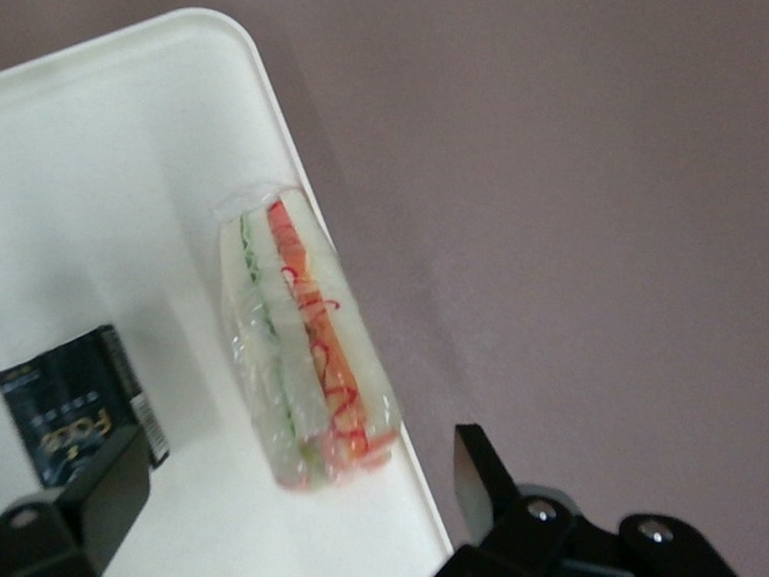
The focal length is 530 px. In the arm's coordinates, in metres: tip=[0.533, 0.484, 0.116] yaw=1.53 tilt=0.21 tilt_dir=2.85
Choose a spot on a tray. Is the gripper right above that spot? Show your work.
Tray: pixel (62, 195)
Spot straight below the gripper: (309, 379)
Error right in the picture ≈ -0.132 m
Error up in the picture ≈ 0.094 m
Picture right, in the arm's axes = (cos(yaw), sin(yaw)) = (cos(1.53), sin(1.53)) = (0.041, 0.999)
Picture up, in the arm's axes = (-sin(yaw), cos(yaw)) = (-0.999, 0.041)
Move = error right × picture right + error up × picture up = -0.132 × (0.041, 0.999) + 0.094 × (-0.999, 0.041) = (-0.099, -0.128) m
Target = tip + move = (0.533, 0.484) + (-0.099, -0.128) = (0.434, 0.356) m
Distance to move = √((-0.099)² + (-0.128)²) = 0.162 m
Lined up (within 0.02 m)? 0.162 ≥ 0.02, so no
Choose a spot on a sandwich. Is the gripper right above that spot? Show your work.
Sandwich: pixel (307, 347)
Spot straight below the gripper: (309, 379)
Error right in the picture ≈ -0.001 m
Error up in the picture ≈ 0.015 m
Picture right, in the arm's axes = (cos(yaw), sin(yaw)) = (cos(1.53), sin(1.53)) = (0.041, 0.999)
Picture up, in the arm's axes = (-sin(yaw), cos(yaw)) = (-0.999, 0.041)
Move = error right × picture right + error up × picture up = -0.001 × (0.041, 0.999) + 0.015 × (-0.999, 0.041) = (-0.015, 0.000) m
Target = tip + move = (0.533, 0.484) + (-0.015, 0.000) = (0.518, 0.484) m
Distance to move = √((-0.015)² + 0.000²) = 0.015 m
Lined up (within 0.02 m)? 0.015 < 0.02, so yes
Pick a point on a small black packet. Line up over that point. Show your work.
Small black packet: pixel (75, 405)
Spot straight below the gripper: (309, 379)
Error right in the picture ≈ -0.111 m
Error up in the picture ≈ -0.012 m
Picture right, in the arm's axes = (cos(yaw), sin(yaw)) = (cos(1.53), sin(1.53)) = (0.041, 0.999)
Picture up, in the arm's axes = (-sin(yaw), cos(yaw)) = (-0.999, 0.041)
Move = error right × picture right + error up × picture up = -0.111 × (0.041, 0.999) + (-0.012) × (-0.999, 0.041) = (0.007, -0.111) m
Target = tip + move = (0.533, 0.484) + (0.007, -0.111) = (0.540, 0.373) m
Distance to move = √(0.007² + (-0.111)²) = 0.111 m
Lined up before the move (within 0.02 m)? 0.111 ≥ 0.02, so no
